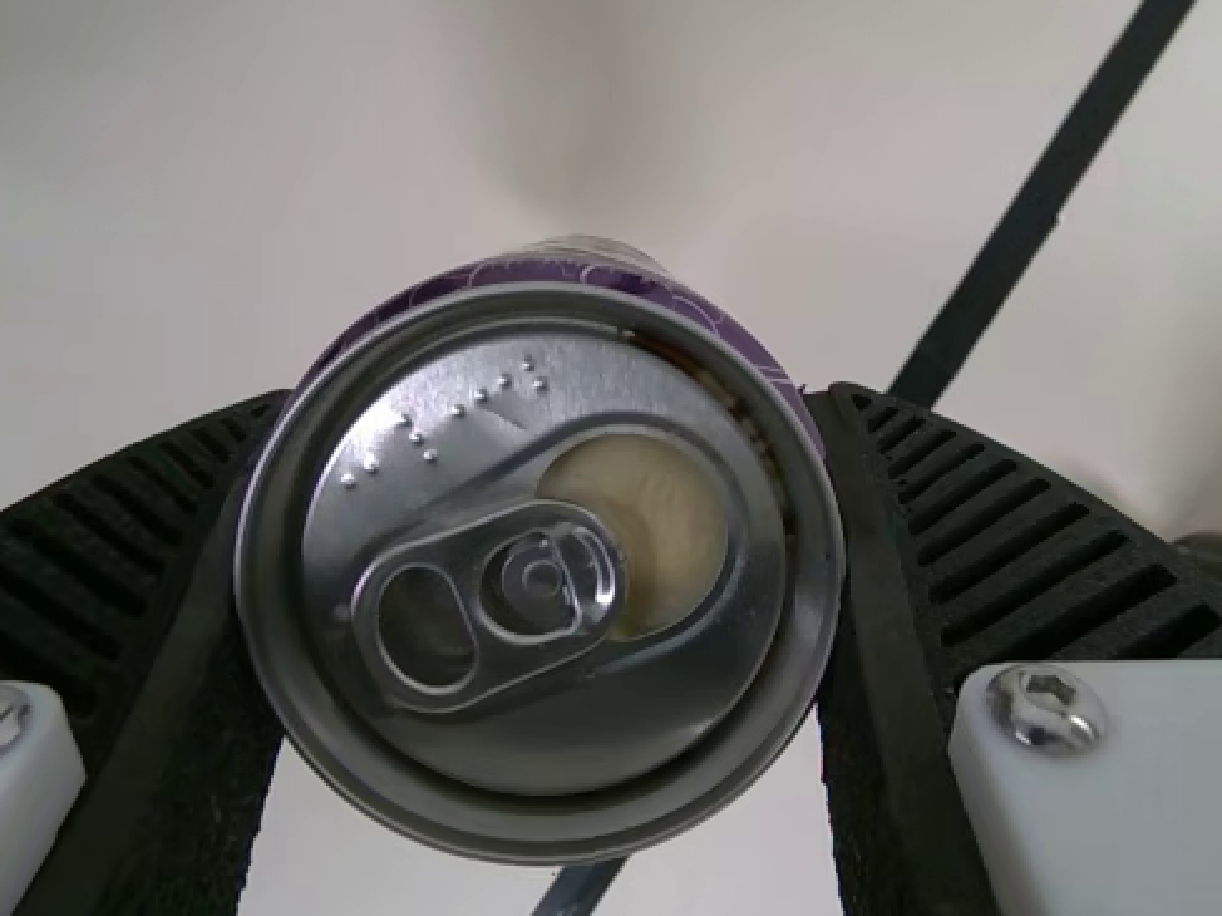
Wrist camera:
Would a small pan to the left move the black strip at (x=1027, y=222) closer to the edge of the picture?

Yes

If the robot kept only the left half of the image, would the black strip still be visible?

No

